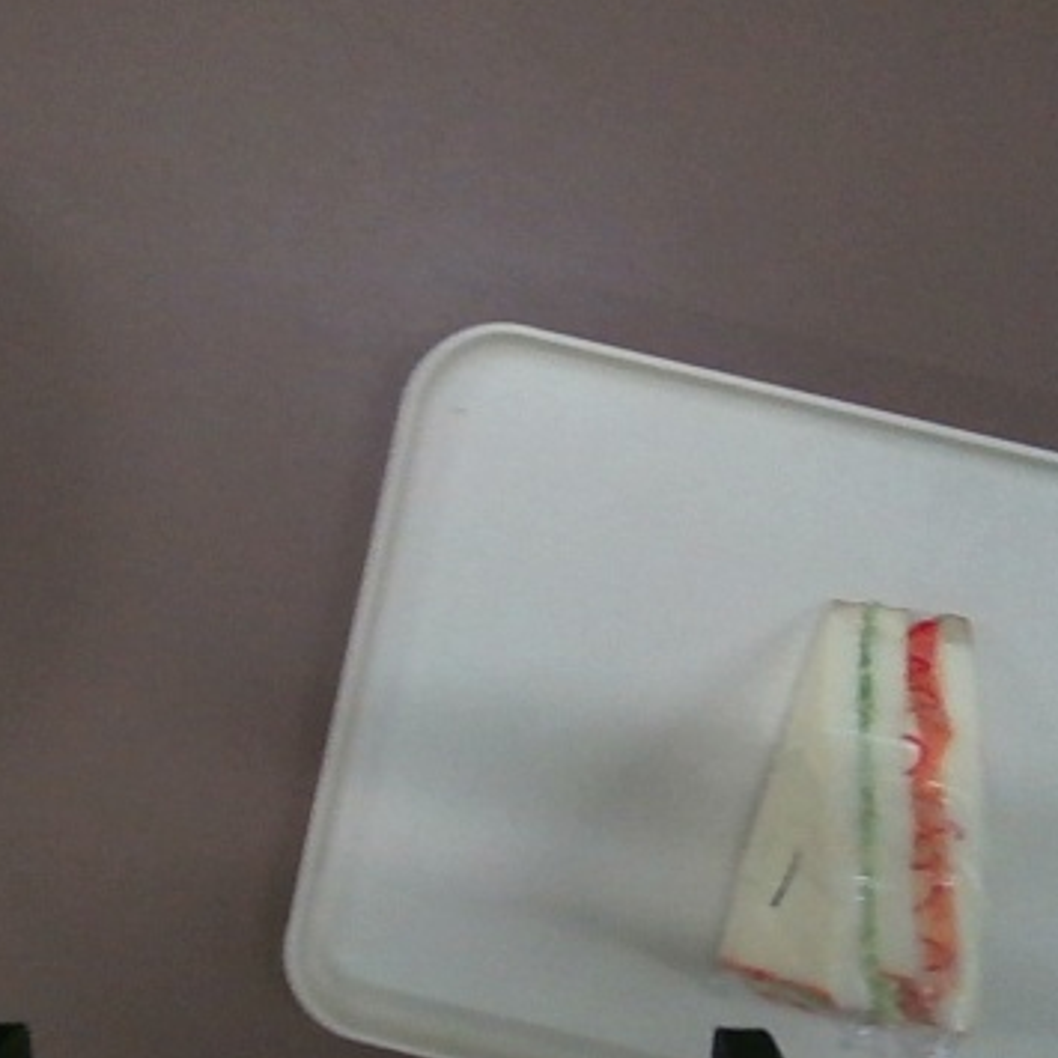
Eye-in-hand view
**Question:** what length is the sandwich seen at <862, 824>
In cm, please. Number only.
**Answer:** 13.7

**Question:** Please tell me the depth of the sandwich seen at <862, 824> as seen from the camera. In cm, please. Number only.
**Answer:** 36.7

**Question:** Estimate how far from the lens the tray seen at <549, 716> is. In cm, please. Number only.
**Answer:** 41.6

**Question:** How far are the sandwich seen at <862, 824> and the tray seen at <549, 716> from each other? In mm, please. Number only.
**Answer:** 112

